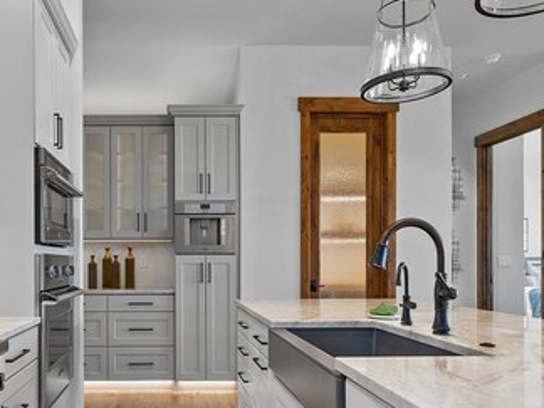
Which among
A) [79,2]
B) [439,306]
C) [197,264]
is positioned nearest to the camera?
[439,306]

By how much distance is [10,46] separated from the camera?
2391 millimetres

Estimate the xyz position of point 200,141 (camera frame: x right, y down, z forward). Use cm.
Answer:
(-66, -55, 493)

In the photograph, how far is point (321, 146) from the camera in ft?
16.1

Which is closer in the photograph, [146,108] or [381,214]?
[381,214]

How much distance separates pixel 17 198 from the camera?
2288 millimetres

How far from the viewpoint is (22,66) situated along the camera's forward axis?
7.82 feet

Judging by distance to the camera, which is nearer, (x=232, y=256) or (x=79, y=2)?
(x=79, y=2)

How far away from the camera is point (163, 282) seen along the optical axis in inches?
224

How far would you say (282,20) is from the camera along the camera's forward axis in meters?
4.38

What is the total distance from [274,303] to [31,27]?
2.05 meters

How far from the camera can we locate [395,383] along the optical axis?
3.64 ft

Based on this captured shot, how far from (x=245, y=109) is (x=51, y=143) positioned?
2326 millimetres

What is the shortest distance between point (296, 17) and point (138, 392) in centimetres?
338

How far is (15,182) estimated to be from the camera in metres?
2.30

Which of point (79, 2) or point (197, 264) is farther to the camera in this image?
point (197, 264)

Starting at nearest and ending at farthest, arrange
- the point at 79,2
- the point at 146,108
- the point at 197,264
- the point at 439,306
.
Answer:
1. the point at 439,306
2. the point at 79,2
3. the point at 197,264
4. the point at 146,108

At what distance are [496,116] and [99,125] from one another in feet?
13.3

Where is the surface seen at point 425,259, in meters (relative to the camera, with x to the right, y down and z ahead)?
(1.30, 0.50, 5.02)

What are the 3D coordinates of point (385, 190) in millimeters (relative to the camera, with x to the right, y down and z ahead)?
(932, -97, 4910)

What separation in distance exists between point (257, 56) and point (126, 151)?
1525 mm

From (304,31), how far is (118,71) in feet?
5.85

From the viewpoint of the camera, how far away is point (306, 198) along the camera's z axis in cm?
475
